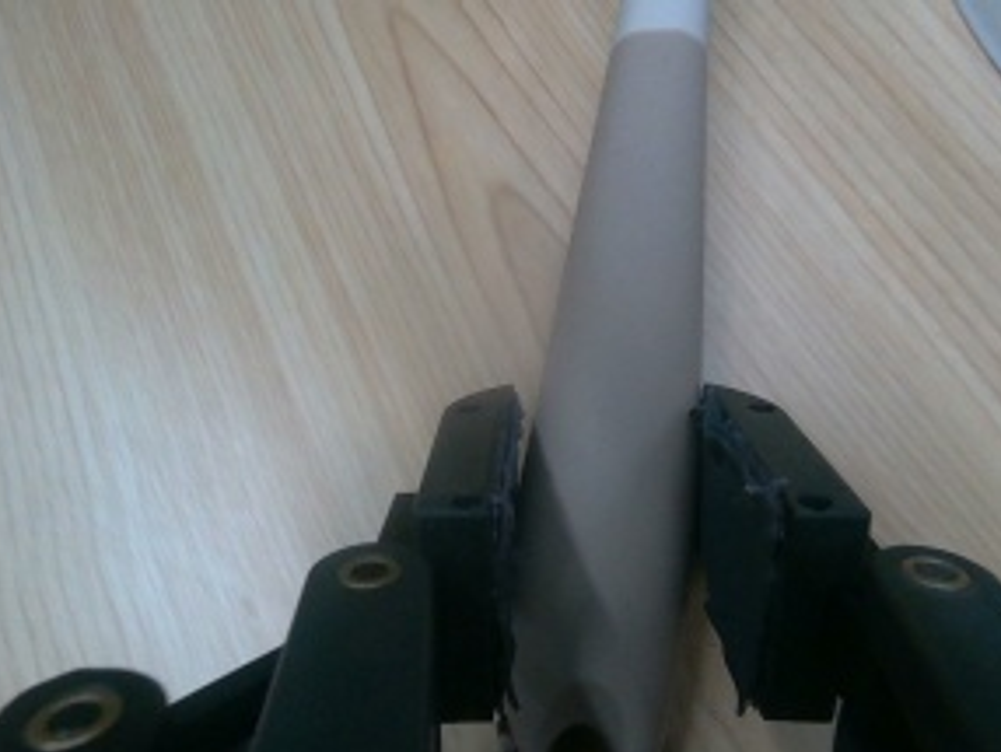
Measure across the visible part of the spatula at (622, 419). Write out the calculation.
Physical size ~ 1.9 cm
Edge pixels: (537, 412), (691, 425)
Size in the image = sqrt((691 - 537)**2 + (425 - 412)**2) = 155 px
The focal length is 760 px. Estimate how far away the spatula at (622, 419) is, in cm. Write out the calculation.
Depth = focal length * physical size / size in the image = 760 * 1.9 / 155 = 9.3 cm
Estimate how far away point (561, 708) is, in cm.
7.8
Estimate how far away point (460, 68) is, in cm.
14.5
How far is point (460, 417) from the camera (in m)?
0.090
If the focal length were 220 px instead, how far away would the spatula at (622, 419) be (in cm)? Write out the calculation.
Depth = focal length * physical size / size in the image = 220 * 1.9 / 155 = 2.7 cm
